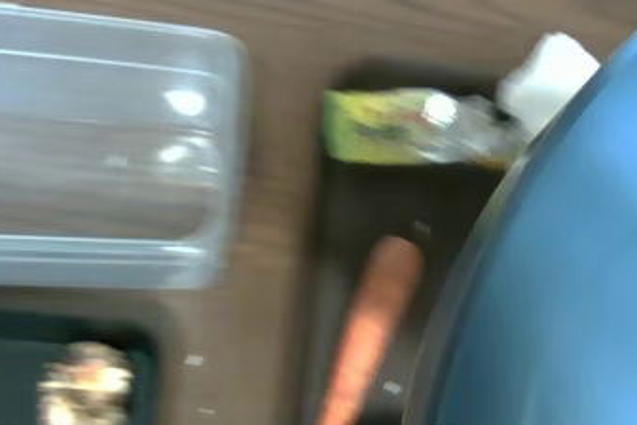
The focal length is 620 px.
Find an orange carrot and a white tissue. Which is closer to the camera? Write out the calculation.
Orange carrot: pixel (393, 264), depth ≈ 38.8 cm
White tissue: pixel (545, 82), depth ≈ 46.4 cm
Compare the depths: 38.8 < 46.4
Closer to the camera: orange carrot
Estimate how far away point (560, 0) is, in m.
0.532
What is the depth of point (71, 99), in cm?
38.7
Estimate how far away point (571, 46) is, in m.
0.476
